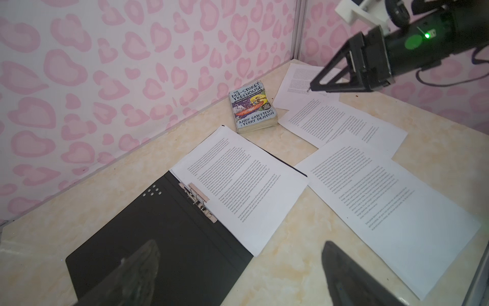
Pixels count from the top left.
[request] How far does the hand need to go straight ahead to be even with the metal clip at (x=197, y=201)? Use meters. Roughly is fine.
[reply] 0.26 meters
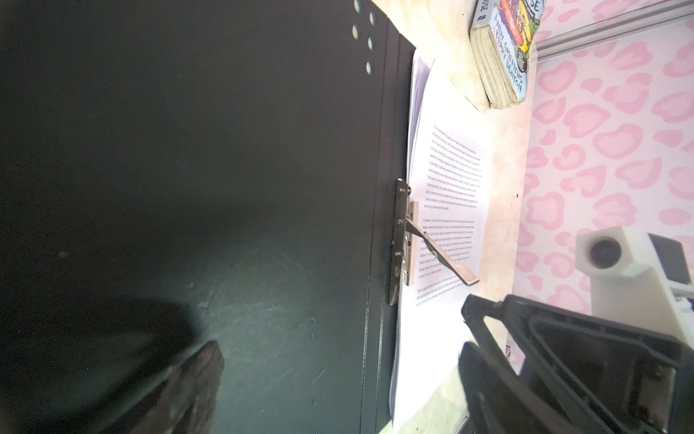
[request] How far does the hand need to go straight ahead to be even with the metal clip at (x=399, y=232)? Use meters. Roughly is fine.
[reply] 0.11 meters
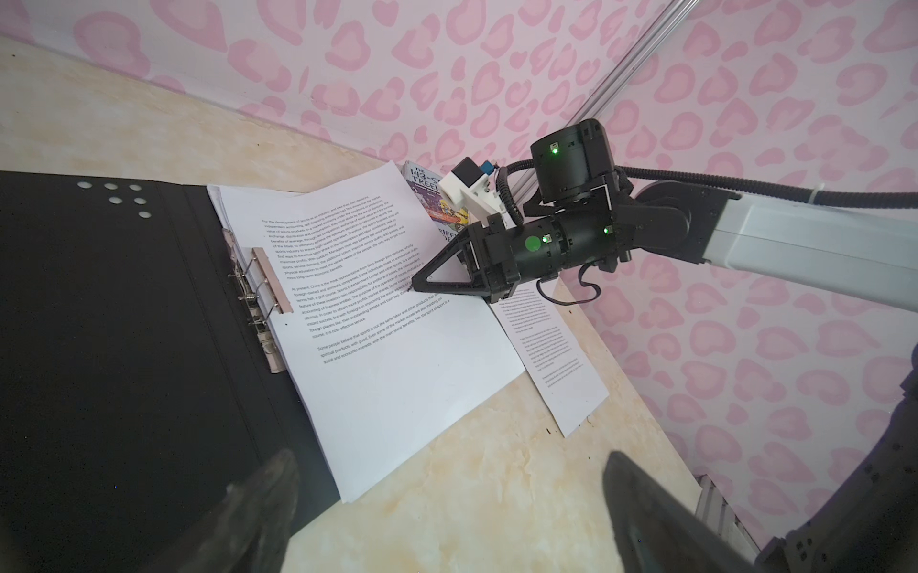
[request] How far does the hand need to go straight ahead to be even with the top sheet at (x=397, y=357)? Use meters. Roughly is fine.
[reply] 0.21 meters
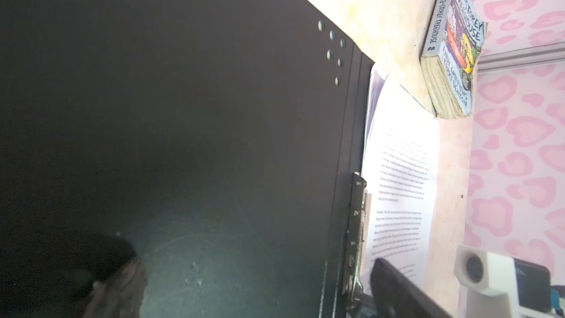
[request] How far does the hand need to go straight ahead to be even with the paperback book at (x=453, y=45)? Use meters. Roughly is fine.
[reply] 0.30 meters
